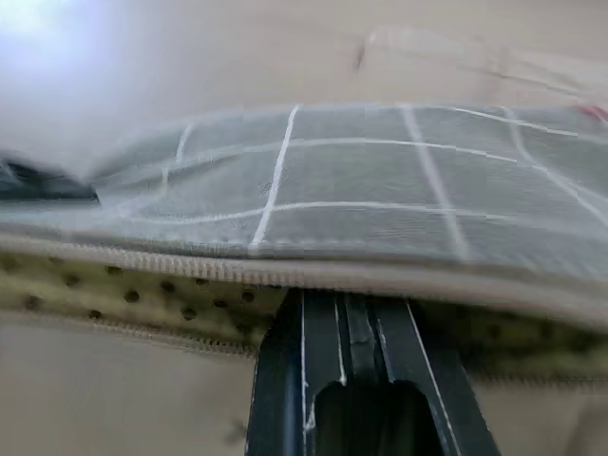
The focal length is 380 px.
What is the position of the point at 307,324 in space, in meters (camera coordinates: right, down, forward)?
(0.001, 0.016, 0.063)

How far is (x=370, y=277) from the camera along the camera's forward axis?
0.064 meters

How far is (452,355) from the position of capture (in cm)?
6.1

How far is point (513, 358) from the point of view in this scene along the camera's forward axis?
0.080 m

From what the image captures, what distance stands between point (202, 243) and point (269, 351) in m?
0.024

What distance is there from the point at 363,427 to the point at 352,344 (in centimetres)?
1.3

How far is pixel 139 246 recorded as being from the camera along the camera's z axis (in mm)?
75

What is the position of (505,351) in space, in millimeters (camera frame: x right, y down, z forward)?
(44, 26, 79)

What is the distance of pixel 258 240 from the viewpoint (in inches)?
2.70

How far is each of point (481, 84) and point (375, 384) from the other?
0.611 feet

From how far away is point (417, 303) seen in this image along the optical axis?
64 millimetres

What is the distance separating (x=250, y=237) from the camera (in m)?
0.070

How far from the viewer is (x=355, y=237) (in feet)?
0.223

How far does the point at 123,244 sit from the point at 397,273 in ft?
0.181

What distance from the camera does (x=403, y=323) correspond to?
0.206 ft

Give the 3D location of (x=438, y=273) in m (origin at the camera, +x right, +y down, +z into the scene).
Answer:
(0.024, 0.008, 0.065)
